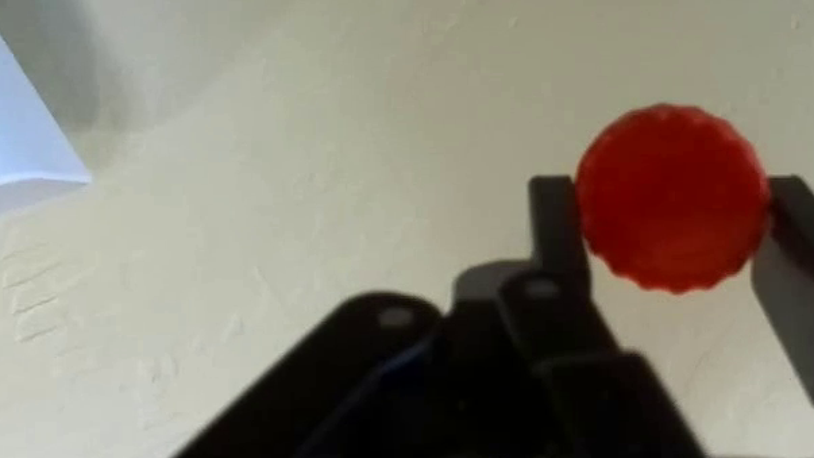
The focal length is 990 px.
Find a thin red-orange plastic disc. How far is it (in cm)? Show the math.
Position in the image: (671, 173)
Edges: (581, 211), (766, 184)
Span in pixels = √((766 - 581)² + (211 - 184)²) = 187 px
Actual span ≈ 2.9 cm
Distance from the camera = focal length × actual span / span in pixels = 990 × 2.9 / 187 = 15.4 cm
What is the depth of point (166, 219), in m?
0.42
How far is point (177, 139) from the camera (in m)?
0.41
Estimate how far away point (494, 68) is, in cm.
38.5
